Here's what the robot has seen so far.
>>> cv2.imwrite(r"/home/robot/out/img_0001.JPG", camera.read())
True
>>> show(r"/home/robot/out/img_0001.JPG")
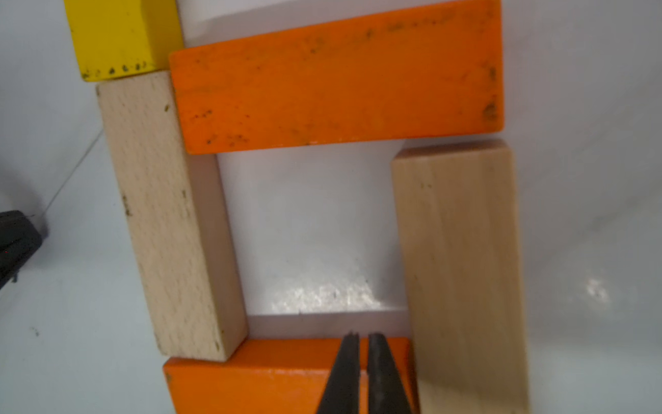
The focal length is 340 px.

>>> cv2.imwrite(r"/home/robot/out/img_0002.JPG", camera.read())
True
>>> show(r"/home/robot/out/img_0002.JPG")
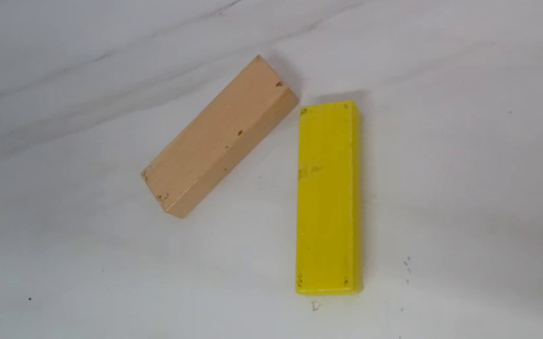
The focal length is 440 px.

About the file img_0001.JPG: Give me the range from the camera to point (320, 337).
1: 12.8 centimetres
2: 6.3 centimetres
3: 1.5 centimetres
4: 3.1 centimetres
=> 1
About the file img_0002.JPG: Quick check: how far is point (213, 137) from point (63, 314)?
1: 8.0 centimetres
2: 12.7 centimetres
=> 2
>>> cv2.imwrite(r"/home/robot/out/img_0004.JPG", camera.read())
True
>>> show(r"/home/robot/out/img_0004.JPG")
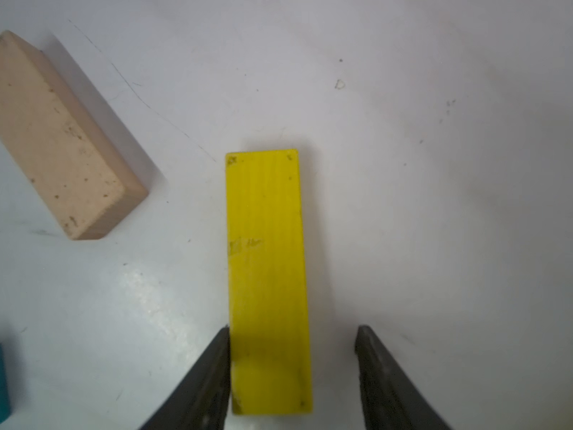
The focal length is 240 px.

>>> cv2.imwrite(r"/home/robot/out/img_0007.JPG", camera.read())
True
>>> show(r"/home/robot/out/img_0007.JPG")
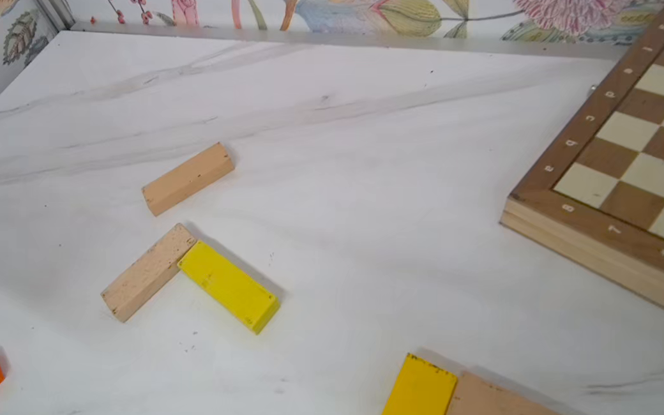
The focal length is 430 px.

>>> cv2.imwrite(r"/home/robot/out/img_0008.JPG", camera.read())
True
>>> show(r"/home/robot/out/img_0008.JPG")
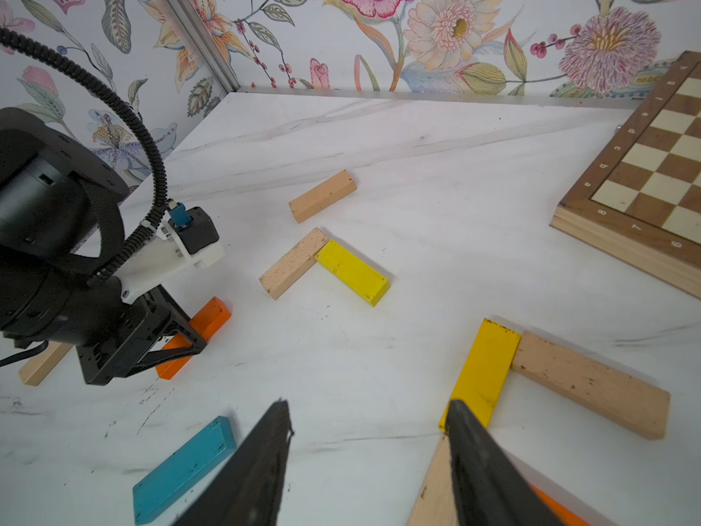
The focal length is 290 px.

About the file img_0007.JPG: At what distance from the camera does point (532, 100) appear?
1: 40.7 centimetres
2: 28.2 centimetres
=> 1
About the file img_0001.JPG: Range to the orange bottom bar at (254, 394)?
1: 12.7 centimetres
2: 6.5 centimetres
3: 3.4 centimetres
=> 1
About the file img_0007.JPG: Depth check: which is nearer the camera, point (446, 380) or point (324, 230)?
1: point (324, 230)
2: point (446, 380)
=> 2
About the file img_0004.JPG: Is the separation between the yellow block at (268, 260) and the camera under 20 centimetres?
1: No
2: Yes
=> 2
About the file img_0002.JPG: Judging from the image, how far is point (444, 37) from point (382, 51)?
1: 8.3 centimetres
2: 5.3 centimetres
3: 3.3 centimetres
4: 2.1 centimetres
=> 3
